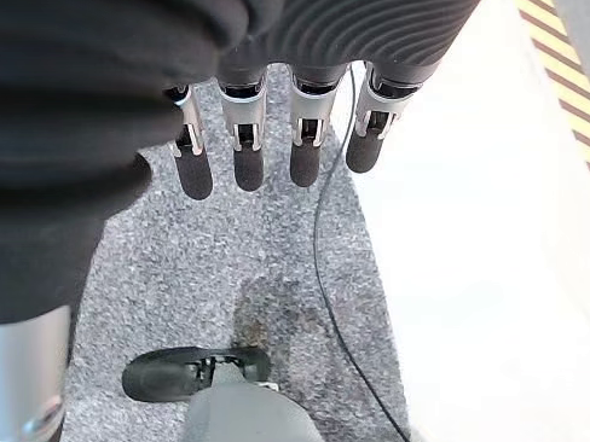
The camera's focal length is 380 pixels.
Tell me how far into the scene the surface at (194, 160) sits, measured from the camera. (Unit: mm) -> About 164 mm.
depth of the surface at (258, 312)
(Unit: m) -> About 0.552 m.
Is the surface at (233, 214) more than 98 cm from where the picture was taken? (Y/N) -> N.
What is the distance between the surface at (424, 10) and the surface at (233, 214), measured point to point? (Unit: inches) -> About 20.6 in.
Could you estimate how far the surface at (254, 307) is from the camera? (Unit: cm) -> About 55.3 cm.
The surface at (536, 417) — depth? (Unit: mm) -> About 613 mm.
